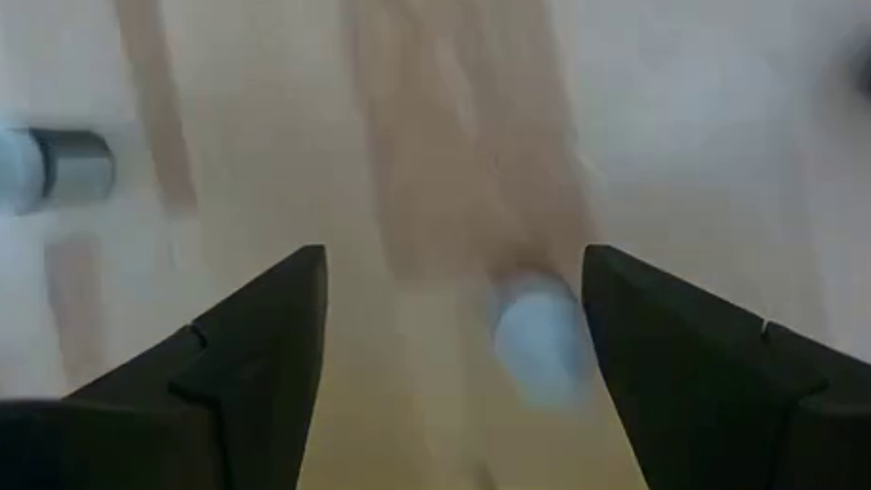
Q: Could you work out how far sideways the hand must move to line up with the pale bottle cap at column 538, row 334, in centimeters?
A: right by 1.6 centimeters
